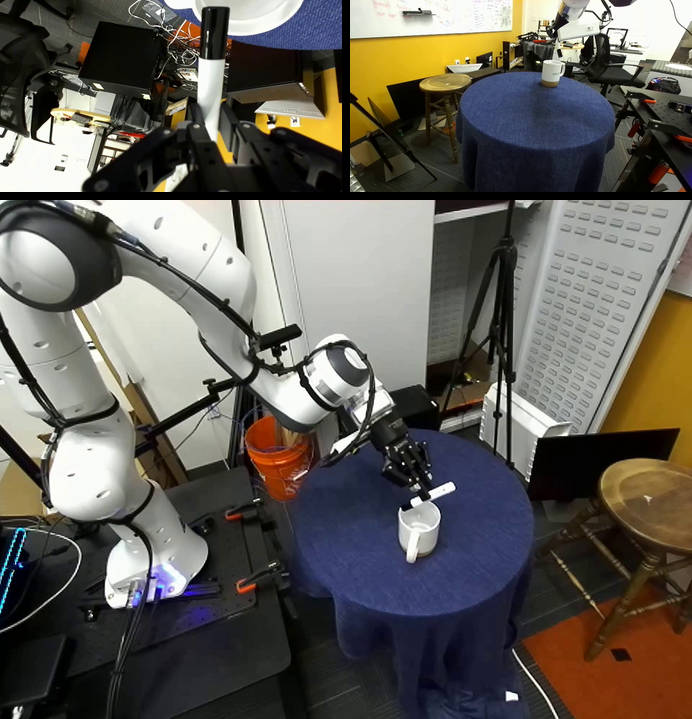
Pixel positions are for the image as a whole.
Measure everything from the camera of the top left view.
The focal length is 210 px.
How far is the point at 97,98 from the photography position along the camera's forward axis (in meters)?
3.42

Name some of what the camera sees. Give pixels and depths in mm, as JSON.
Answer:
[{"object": "marker", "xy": [212, 79], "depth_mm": 148}, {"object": "cup", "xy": [251, 25], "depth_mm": 198}]

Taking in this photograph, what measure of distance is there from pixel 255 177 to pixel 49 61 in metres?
1.51

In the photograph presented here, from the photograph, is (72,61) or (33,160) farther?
(33,160)

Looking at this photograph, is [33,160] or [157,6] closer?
[157,6]

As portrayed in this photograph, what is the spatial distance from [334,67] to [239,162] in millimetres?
1889

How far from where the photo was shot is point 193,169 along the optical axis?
0.310ft

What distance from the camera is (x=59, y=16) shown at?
1.51 metres

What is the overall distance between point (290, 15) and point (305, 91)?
1227 millimetres

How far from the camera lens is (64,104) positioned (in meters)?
3.42

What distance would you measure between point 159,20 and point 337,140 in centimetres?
148.1

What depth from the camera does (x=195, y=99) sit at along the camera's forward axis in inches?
123.84

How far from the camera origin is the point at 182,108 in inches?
133.01

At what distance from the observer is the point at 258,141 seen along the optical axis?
0.11m

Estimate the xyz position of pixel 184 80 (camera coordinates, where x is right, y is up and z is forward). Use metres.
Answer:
(0.157, 0.191, 2.489)

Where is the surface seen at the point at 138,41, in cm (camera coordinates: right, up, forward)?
(-25.2, 42.1, 161.4)

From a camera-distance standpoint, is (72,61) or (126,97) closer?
(126,97)

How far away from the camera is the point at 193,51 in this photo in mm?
1792
